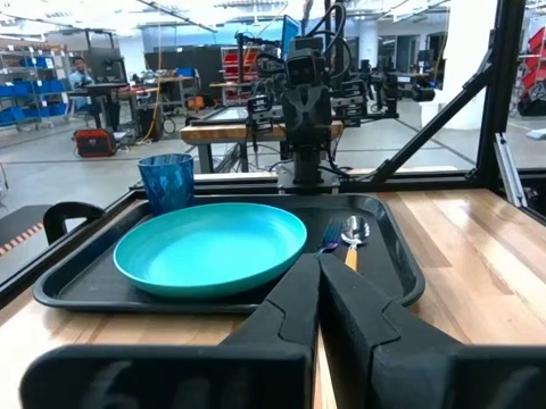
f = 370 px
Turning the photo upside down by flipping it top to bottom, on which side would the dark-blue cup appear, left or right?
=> Left.
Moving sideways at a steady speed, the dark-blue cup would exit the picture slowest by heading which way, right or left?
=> Right.
